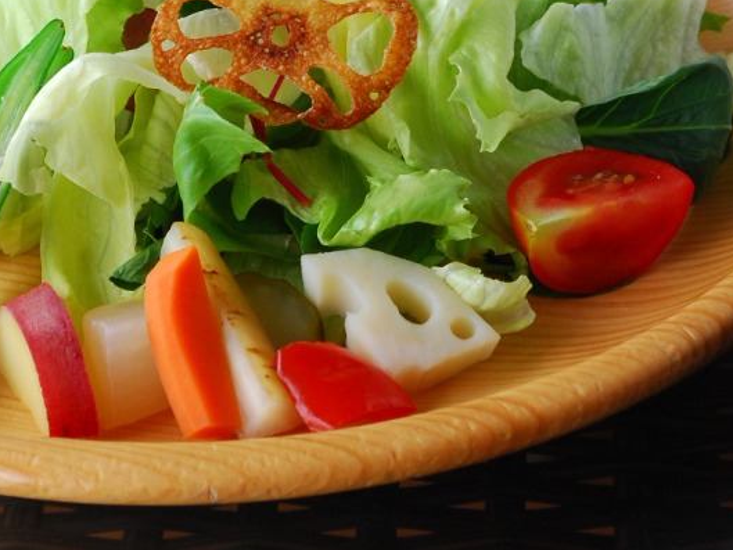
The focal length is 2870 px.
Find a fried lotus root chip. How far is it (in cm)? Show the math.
Position in the image: (287, 28)
Endpoints: (158, 17), (414, 38)
Apparent span = √((414 - 158)² + (38 - 17)²) = 257 px
Physical span ≈ 5.2 cm
Distance from the camera = focal length · physical span / apparent span = 2870 · 5.2 / 257 = 58.1 cm
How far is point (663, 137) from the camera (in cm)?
59.5
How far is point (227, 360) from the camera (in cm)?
54.6
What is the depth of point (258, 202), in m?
0.58
